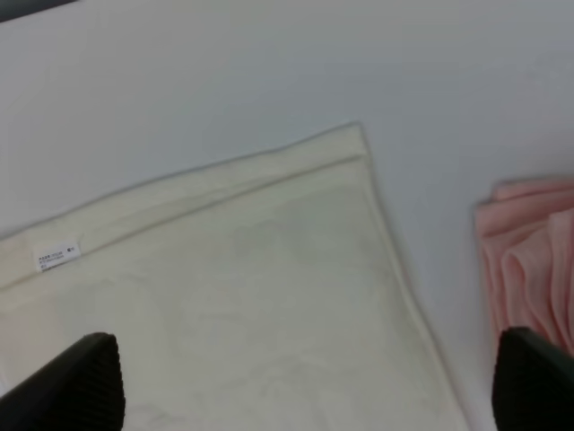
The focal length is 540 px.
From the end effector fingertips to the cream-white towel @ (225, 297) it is 202mm.
